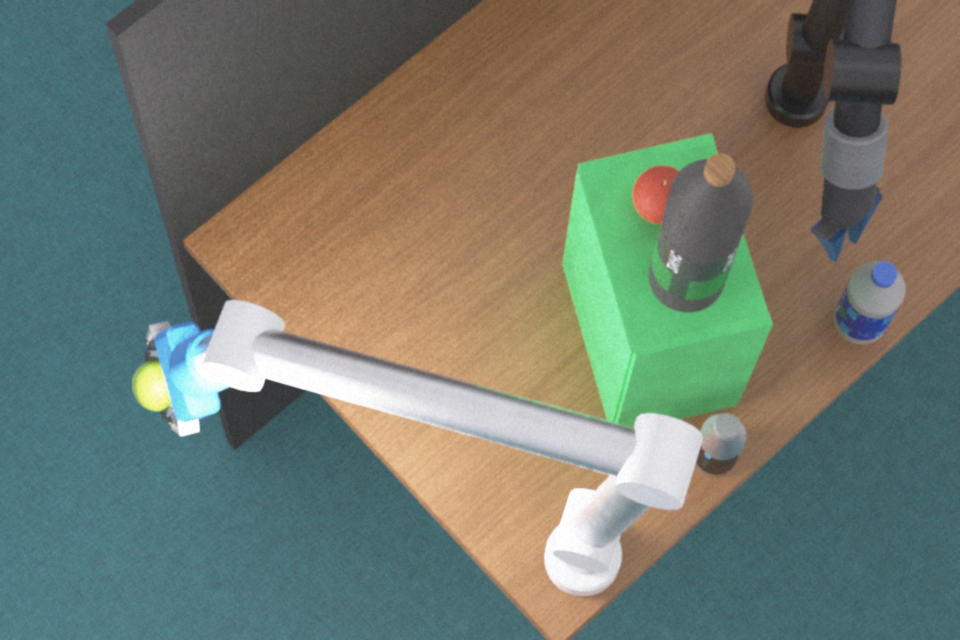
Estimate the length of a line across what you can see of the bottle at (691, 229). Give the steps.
Physical size ≈ 8.6 cm
Opposite edges: (661, 222), (739, 242)
Apparent size = √((739 - 661)² + (242 - 222)²) = 81 px
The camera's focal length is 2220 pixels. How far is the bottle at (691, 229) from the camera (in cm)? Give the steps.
Distance = focal length · physical size / apparent size = 2220 · 8.6 / 81 = 235.7 cm
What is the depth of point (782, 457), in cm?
376.2
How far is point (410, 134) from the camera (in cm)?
293.2
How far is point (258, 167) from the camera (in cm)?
287.2
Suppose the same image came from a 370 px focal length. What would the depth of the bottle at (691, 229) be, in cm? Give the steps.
Distance = focal length · physical size / apparent size = 370 · 8.6 / 81 = 39.3 cm
